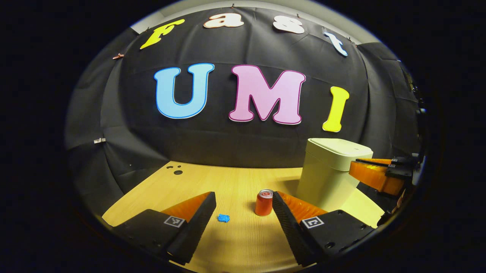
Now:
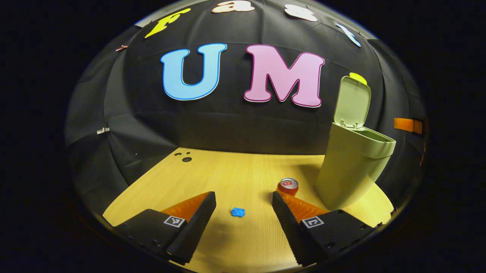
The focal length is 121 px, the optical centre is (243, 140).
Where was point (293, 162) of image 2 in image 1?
[275, 175]
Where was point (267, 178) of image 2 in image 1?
[251, 189]
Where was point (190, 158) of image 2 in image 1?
[181, 171]
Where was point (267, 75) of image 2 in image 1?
[250, 95]
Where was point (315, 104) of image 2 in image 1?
[295, 121]
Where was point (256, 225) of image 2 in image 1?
[240, 230]
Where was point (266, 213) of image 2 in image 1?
[249, 220]
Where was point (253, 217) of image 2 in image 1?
[237, 223]
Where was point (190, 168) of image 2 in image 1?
[181, 180]
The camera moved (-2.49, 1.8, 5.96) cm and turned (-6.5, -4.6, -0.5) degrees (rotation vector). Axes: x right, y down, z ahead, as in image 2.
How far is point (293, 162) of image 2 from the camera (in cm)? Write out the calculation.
Match in image 1: (275, 175)
Lens distortion: too large to triangulate
Estimated depth: about 59.7 cm
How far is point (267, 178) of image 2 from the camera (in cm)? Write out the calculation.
Match in image 1: (251, 189)
Lens distortion: too large to triangulate
Estimated depth: about 47.6 cm
